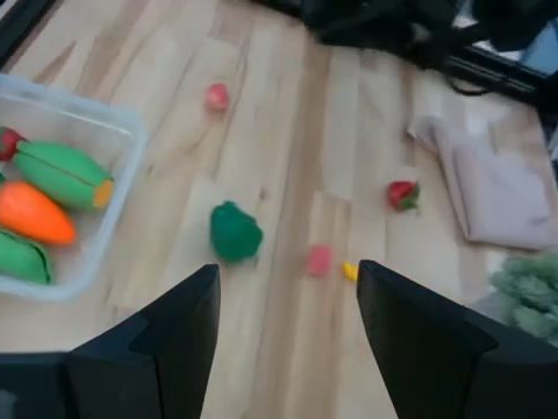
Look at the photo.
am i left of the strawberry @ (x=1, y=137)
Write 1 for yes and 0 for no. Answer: 0
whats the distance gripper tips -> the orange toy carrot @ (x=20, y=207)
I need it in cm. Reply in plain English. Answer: Straight-line range from the fingertips to the orange toy carrot @ (x=20, y=207): 26.9 centimeters.
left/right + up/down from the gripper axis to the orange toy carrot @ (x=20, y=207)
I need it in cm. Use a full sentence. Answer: The sideways and vertical offset from the gripper's axis to the orange toy carrot @ (x=20, y=207) is 19.4 centimeters to the left and 4.1 centimeters down.
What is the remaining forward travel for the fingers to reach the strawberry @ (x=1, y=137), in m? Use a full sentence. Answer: The strawberry @ (x=1, y=137) lies ahead of the gripper tips, along the gripper axis, by 0.232 meters.
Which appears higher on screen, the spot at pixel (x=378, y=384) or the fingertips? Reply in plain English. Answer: The fingertips are higher in the photo.
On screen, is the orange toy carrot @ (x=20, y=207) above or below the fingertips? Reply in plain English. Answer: The orange toy carrot @ (x=20, y=207) appears above the fingertips in the image.
